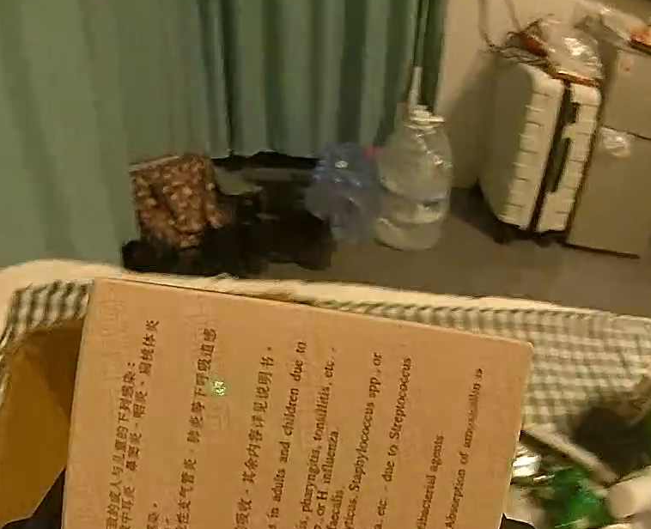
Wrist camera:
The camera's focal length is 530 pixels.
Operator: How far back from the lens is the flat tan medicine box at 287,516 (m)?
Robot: 0.08 m, roughly.
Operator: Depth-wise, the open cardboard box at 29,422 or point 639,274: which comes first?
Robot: The open cardboard box at 29,422 is closer to the camera.
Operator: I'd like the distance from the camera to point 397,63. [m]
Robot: That's 1.92 m.
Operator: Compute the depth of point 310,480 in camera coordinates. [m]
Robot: Point 310,480 sits about 0.08 m away.
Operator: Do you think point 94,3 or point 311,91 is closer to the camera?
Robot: Point 94,3.
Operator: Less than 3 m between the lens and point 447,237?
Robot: Yes.
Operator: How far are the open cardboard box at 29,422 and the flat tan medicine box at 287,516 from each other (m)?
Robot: Looks like 0.32 m.
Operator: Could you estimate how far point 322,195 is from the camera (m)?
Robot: Point 322,195 sits about 1.68 m away.
